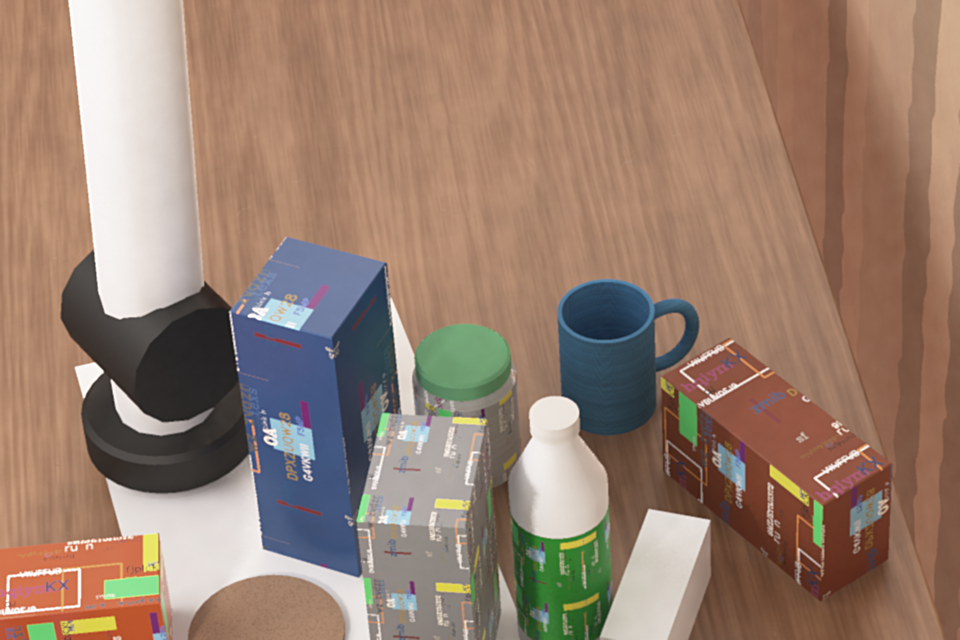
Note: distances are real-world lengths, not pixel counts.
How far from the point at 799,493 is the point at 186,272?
0.423m

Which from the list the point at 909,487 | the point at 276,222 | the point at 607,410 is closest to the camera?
the point at 607,410

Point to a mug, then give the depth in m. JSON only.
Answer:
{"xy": [615, 352], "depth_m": 2.173}

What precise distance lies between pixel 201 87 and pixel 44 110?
0.123m

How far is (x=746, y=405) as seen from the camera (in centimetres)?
211.0

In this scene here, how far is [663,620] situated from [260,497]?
286 mm

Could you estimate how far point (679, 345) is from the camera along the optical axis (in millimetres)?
2241

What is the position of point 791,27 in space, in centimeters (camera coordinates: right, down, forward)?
(29.0, -27.2, 301.9)

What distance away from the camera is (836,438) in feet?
6.830

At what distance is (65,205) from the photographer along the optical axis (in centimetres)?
244.3

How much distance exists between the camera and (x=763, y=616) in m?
2.089

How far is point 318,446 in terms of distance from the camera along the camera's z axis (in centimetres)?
206.4

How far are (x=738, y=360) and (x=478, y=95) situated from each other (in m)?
0.459

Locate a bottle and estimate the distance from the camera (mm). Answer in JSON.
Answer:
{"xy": [560, 530], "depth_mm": 1987}

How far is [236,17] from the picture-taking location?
2.612 metres

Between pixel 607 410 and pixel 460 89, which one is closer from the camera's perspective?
pixel 607 410

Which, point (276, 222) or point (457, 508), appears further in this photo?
point (276, 222)

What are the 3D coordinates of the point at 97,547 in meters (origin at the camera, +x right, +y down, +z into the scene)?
(-0.244, 0.145, 2.067)

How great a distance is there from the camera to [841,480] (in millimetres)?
2053
